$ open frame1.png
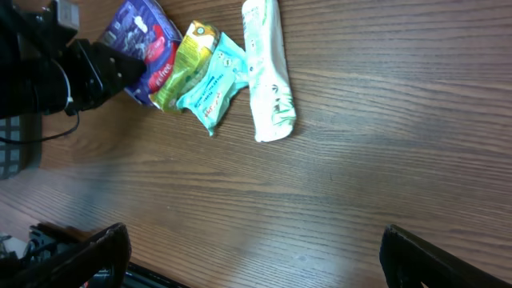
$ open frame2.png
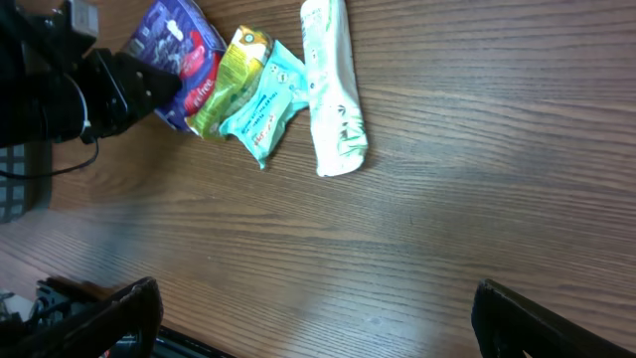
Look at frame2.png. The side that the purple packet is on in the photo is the left.
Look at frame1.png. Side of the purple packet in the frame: left.
